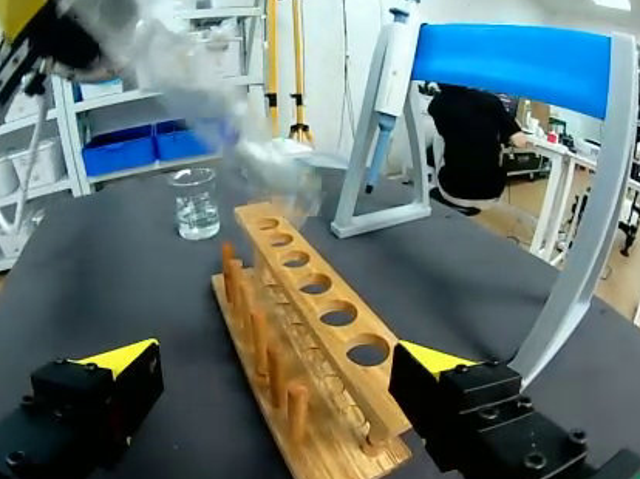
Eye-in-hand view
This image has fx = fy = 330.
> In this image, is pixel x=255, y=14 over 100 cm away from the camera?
yes
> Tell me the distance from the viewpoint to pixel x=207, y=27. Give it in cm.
156.5 cm
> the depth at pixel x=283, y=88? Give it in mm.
2223 mm
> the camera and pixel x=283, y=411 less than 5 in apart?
no
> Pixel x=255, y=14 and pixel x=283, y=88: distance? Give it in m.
0.761 m
